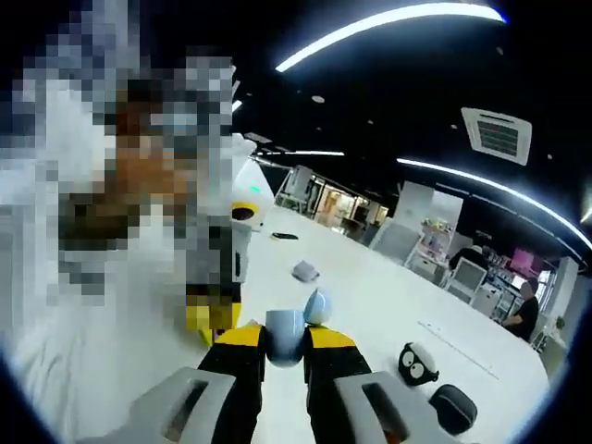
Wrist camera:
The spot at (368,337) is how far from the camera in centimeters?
About 27.0 cm from the camera.
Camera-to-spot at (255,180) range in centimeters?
Around 16.4 cm.
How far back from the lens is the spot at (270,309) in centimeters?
Estimated at 28.0 cm.
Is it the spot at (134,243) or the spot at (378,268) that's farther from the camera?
The farther one is the spot at (378,268).
